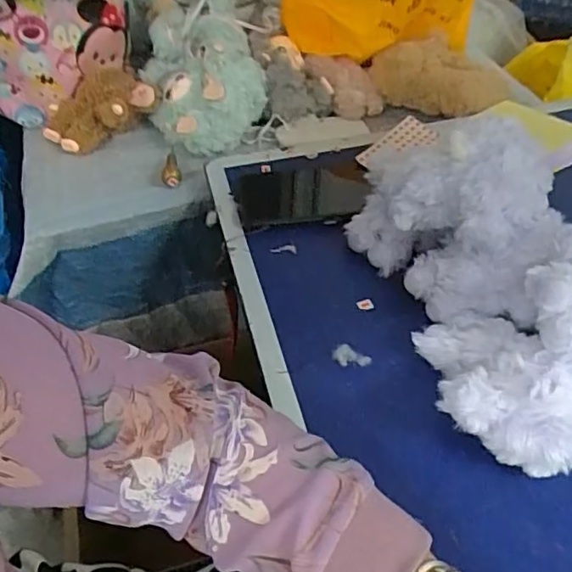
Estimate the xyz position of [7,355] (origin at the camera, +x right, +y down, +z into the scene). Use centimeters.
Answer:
(-12.6, 3.1, 26.2)

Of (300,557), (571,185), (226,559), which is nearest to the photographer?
(300,557)

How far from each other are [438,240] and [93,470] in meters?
0.326

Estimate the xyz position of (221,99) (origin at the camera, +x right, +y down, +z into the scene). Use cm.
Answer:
(-7.0, -20.3, 63.1)

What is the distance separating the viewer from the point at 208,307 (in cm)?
73.4

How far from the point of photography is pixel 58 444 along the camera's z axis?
279mm

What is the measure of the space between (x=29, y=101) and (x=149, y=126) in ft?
0.468

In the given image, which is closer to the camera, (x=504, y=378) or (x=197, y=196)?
(x=504, y=378)

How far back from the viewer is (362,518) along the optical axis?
0.315m

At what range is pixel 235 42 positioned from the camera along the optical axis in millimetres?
659

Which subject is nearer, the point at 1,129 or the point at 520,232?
the point at 520,232

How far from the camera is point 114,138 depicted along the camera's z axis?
0.673 meters

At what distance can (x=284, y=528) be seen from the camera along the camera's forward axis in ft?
1.019

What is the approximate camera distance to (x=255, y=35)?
686 millimetres

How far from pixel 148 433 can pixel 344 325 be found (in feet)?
0.695

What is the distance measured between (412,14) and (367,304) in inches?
15.71

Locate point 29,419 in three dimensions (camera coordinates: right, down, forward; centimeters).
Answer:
(-11.8, 6.2, 26.6)

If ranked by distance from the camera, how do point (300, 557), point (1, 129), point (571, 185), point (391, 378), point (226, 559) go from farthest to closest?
point (1, 129), point (571, 185), point (391, 378), point (226, 559), point (300, 557)

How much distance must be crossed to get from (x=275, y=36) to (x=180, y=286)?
12.93 inches

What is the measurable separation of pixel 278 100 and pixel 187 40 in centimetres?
14.0

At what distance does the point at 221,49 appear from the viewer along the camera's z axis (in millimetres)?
643

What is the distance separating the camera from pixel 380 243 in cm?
50.9

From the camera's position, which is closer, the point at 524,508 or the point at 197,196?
the point at 524,508
